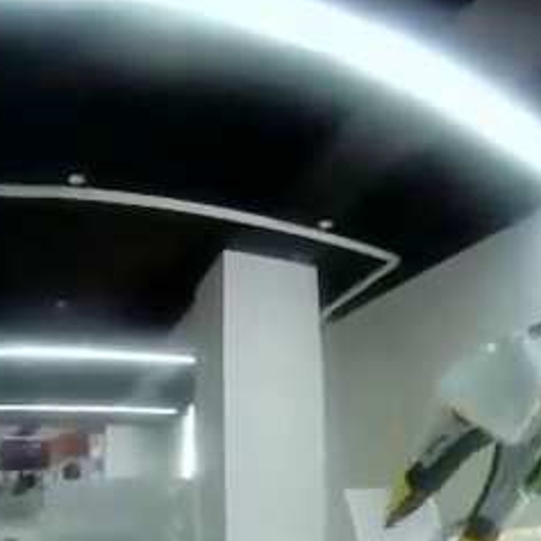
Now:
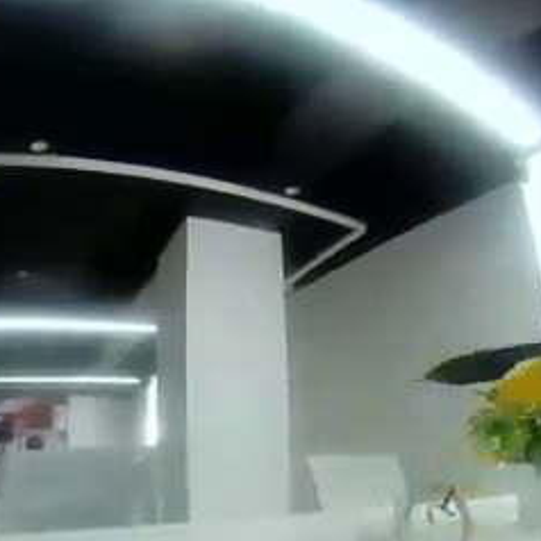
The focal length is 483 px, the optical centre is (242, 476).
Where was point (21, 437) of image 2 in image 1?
[58, 465]
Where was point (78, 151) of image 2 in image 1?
[112, 184]
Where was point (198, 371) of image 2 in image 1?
[236, 403]
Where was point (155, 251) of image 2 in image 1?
[192, 283]
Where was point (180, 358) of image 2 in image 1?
[218, 389]
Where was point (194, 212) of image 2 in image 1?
[230, 246]
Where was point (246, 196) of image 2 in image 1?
[280, 230]
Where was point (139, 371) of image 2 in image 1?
[177, 402]
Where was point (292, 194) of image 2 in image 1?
[325, 227]
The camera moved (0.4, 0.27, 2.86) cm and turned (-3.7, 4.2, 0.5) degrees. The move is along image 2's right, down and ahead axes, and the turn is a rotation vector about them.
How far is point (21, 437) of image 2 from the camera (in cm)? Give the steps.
Match in image 1: (58, 465)
Lens distortion: too large to triangulate
Depth ≈ 436.7 cm
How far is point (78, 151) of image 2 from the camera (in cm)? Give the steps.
Match in image 1: (112, 184)
Lens distortion: too large to triangulate
Depth ≈ 210.7 cm
